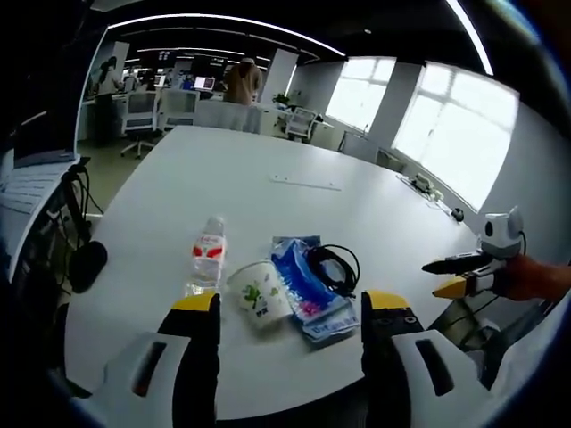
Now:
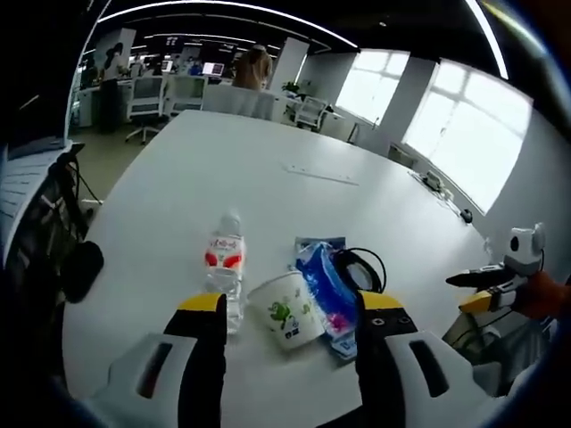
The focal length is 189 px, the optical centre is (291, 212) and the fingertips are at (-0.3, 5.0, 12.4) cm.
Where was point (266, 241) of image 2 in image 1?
[247, 240]
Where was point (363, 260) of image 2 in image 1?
[338, 256]
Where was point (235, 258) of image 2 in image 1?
[217, 250]
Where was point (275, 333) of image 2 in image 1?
[248, 312]
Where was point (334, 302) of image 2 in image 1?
[305, 291]
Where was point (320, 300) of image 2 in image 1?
[293, 288]
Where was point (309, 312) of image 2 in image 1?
[277, 294]
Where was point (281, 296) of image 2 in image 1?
[252, 280]
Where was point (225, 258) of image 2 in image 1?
[208, 249]
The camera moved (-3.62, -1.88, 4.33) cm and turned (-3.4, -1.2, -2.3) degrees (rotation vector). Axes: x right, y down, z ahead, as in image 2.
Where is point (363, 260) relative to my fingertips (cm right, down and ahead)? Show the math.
Match in image 1: (338, 256)
Lens distortion: too large to triangulate
Estimated depth ≈ 33.0 cm
Right of the camera ≈ 13.6 cm
Down from the camera ≈ 9.1 cm
Offset = (right, down, depth) − fingertips = (13.6, 9.1, 33.0) − (-0.3, 5.0, 12.4) = (13.9, 4.1, 20.6) cm
Between the fingers? no
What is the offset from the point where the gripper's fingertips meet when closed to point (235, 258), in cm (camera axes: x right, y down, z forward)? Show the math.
Match in image 1: (217, 250)
Lens distortion: small
Without the rotation = (217, 250) rotated by (3.4, 1.2, 2.3) degrees = (221, 235)
Parallax in y = 235 − 258 = -23 px
Pixels from centre = 235 − 212 = 23 px
Depth = (focal length × move down − pixels from centre × move ahead) / parallax = (189 × (-1.88) − 23 × 4.33) / (-23) = (-355.32 − 99.59) / (-23) = -454.91 / (-23) = 19.8 cm
Right of the camera ≈ -6.1 cm
Down from the camera ≈ 5.0 cm
Offset = (right, down, depth) − fingertips = (-6.1, 5.0, 19.8) − (-0.3, 5.0, 12.4) = (-5.8, 0.0, 7.4) cm
Between the fingers? no
